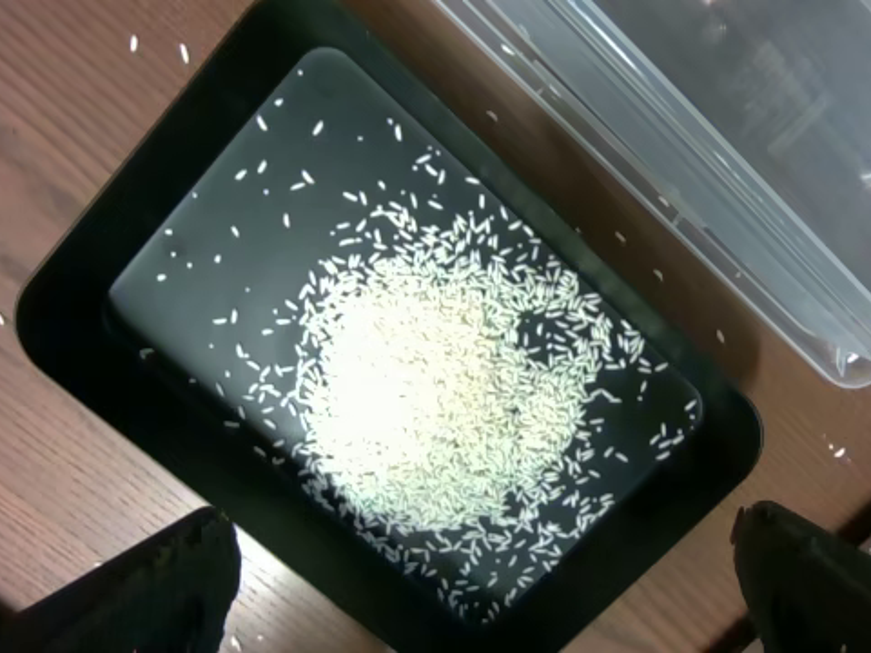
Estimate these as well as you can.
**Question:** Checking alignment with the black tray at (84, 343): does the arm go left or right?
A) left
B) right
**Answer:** A

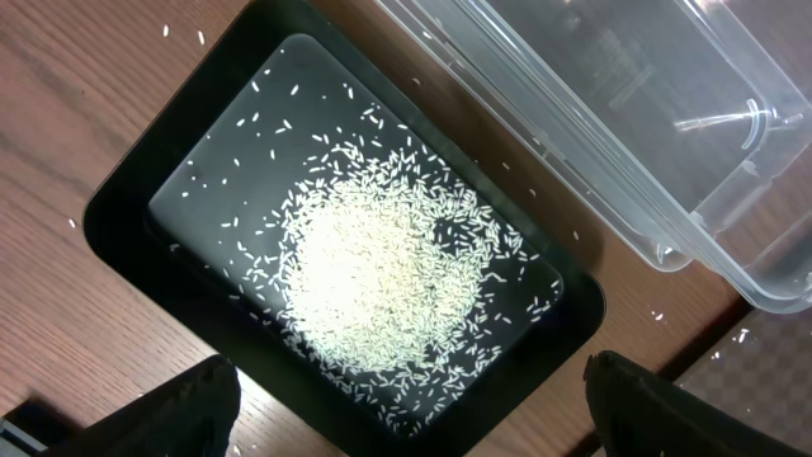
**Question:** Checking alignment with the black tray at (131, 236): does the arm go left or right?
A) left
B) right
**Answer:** A

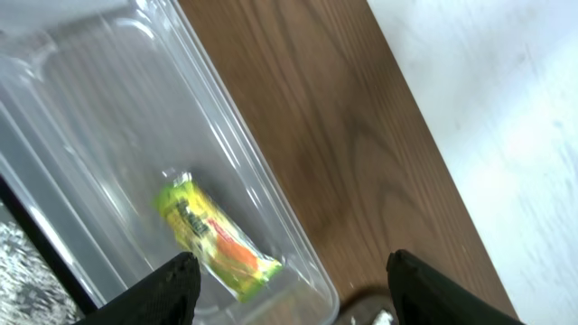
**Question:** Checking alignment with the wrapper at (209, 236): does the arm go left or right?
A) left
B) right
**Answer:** A

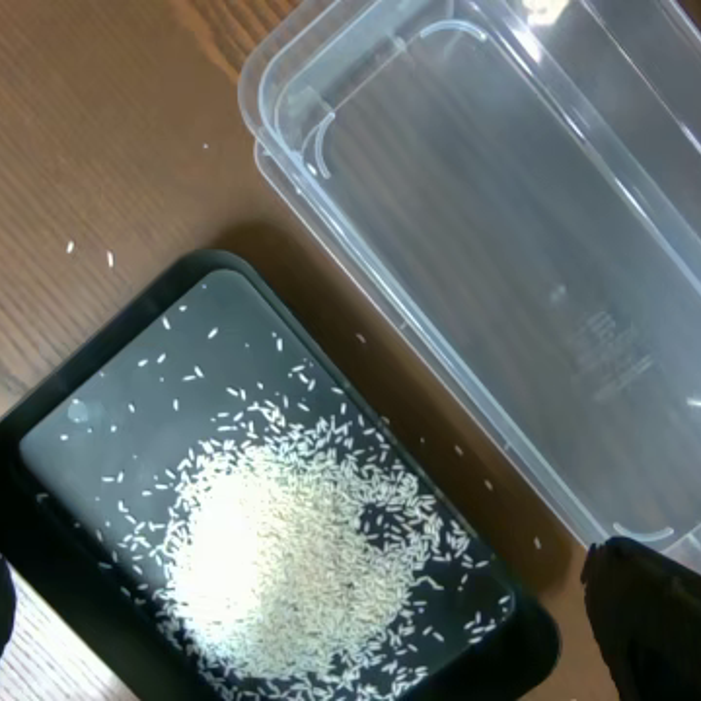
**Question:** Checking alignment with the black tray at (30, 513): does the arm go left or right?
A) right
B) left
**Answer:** B

